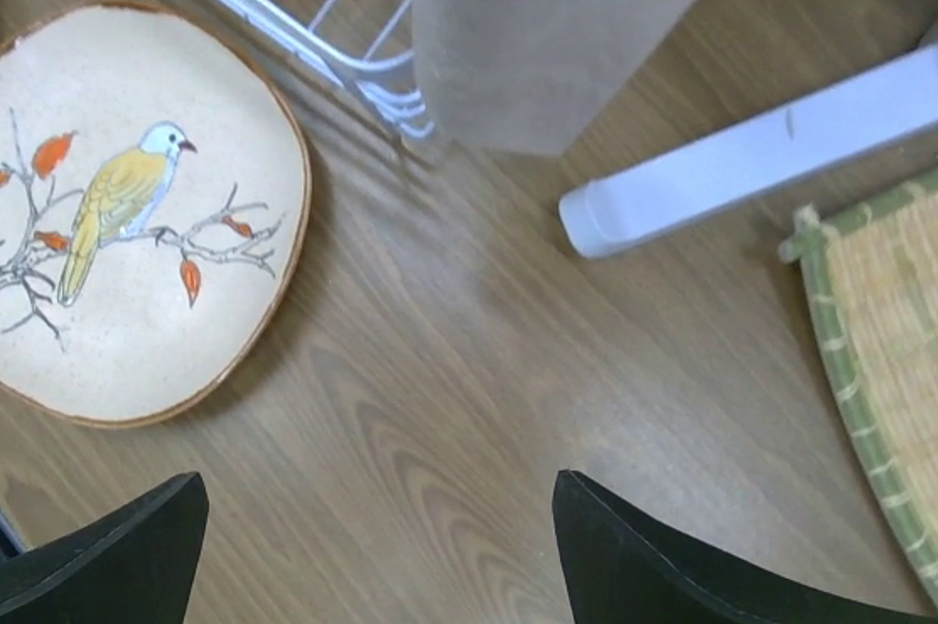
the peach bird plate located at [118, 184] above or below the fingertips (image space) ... above
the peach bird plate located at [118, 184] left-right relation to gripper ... left
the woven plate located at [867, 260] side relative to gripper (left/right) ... right
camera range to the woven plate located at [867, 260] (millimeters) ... 268
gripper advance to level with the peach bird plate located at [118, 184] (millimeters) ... 210
